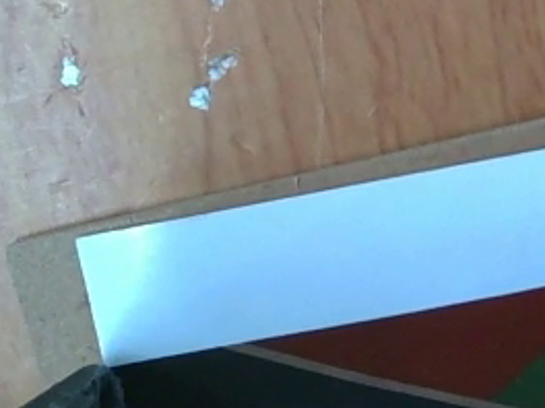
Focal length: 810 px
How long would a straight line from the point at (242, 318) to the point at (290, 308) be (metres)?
0.006 m
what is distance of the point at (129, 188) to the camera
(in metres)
0.101 m
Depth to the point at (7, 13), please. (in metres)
0.098 m
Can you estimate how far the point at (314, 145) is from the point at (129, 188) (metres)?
0.023 m
